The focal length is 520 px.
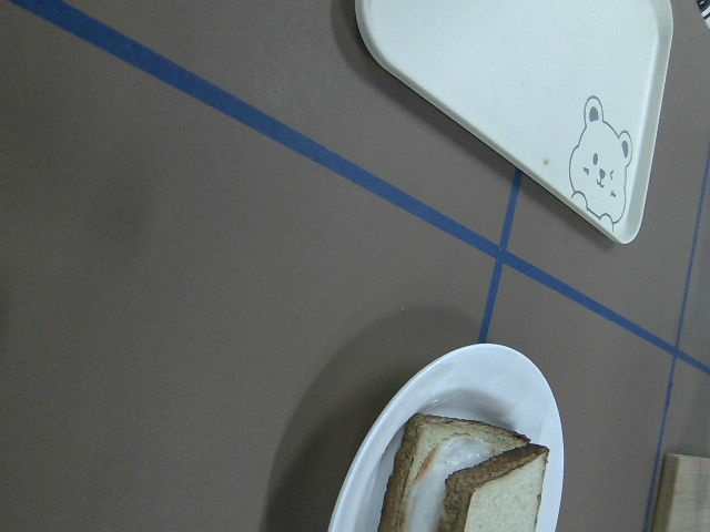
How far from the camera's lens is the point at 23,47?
187mm

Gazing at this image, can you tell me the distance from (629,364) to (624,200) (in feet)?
0.572

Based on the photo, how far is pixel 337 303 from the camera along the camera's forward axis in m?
0.287

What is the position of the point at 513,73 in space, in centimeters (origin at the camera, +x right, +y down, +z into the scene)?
(11.5, -14.3, 37.8)

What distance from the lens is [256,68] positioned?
248 mm

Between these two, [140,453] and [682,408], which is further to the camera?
[682,408]

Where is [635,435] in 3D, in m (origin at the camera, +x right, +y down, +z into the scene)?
(0.307, 0.182, 0.565)

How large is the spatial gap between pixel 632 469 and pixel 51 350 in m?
0.591

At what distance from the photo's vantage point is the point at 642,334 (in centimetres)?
56.3

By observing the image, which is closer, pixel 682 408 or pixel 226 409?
pixel 226 409

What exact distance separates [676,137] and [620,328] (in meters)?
0.243

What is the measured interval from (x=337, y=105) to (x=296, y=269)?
0.092m

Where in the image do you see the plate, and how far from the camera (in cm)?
[466,376], 32.1 cm

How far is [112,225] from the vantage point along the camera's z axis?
21.0cm

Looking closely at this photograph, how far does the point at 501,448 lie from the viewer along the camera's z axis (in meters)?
0.347

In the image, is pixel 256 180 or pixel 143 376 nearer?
pixel 143 376

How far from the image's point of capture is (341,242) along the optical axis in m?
0.286

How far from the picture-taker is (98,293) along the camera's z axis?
0.681ft
